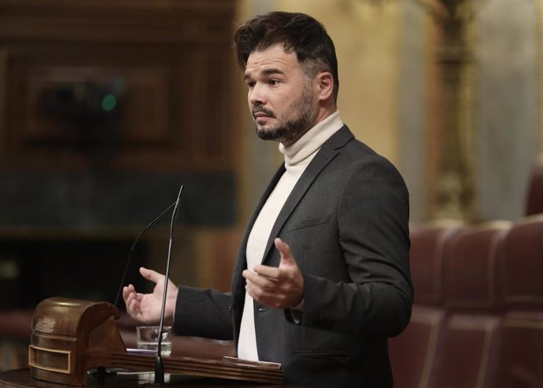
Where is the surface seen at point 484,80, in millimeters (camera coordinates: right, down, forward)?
(1032, -549, 10180)

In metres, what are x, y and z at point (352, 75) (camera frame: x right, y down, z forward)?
(0.42, -0.61, 10.77)

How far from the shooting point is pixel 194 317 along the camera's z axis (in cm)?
407

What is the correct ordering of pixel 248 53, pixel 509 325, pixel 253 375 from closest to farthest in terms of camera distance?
pixel 253 375, pixel 248 53, pixel 509 325

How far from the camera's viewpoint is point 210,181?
11.0 metres

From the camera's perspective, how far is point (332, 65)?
13.0 ft

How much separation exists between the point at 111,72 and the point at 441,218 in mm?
2180

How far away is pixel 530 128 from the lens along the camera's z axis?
33.0 feet

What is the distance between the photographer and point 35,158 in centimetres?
1077

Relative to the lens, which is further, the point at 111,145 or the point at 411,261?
the point at 111,145

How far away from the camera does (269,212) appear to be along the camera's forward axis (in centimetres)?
394

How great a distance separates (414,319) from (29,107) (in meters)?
4.06

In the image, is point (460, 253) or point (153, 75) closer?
point (460, 253)

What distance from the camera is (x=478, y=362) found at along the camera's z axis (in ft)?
21.0

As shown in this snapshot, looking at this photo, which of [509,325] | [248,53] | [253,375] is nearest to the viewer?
[253,375]

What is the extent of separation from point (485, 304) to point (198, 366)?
329 cm

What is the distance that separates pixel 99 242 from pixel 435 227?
397 cm

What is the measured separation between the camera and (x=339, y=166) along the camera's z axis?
12.3ft

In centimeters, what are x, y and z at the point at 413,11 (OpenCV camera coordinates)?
(72, -93, 1070)

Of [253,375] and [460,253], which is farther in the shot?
[460,253]

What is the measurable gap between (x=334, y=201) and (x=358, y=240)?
155mm

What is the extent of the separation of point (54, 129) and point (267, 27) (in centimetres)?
687

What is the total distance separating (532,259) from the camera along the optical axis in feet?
20.0
